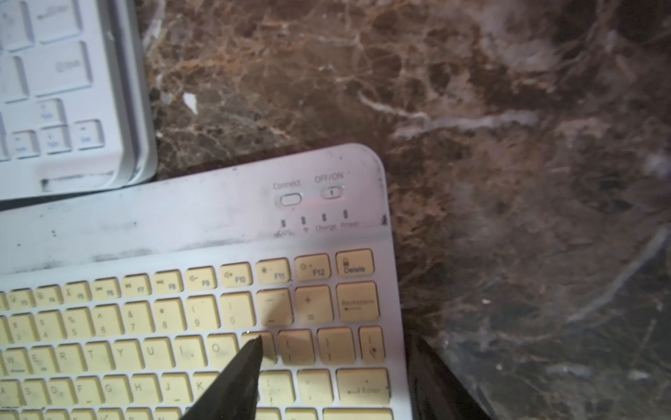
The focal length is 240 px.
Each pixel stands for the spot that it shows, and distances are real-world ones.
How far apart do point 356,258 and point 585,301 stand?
8.3cm

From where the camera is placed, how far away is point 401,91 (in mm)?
84

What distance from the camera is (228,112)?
94mm

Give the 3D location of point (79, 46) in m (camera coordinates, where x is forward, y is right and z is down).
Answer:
(0.087, -0.094, -0.059)

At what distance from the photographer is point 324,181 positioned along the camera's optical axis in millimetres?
89

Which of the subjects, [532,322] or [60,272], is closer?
[532,322]

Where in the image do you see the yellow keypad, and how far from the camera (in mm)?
(145, 327), 107 mm

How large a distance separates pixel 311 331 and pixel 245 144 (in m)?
0.075

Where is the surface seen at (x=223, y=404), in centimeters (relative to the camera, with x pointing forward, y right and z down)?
(6.4, -3.0, 4.8)

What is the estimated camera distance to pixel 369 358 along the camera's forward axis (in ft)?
0.300

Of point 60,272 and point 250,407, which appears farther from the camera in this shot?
point 60,272

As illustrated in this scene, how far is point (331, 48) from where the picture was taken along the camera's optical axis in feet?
0.282

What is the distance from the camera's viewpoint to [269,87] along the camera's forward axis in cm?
9.1

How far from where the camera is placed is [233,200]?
3.70 inches

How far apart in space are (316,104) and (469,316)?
3.76 inches

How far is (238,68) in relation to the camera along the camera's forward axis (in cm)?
9.2

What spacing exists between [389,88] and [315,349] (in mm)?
97
